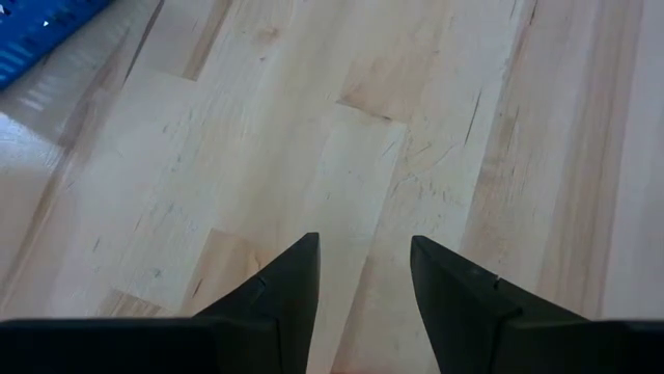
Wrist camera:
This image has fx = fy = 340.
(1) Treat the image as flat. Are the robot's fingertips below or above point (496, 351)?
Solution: above
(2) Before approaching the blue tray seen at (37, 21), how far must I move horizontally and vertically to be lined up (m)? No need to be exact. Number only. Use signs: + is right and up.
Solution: -0.19, 0.08
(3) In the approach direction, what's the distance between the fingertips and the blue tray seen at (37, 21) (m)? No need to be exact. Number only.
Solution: 0.12
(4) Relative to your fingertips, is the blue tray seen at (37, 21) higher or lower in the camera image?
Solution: higher
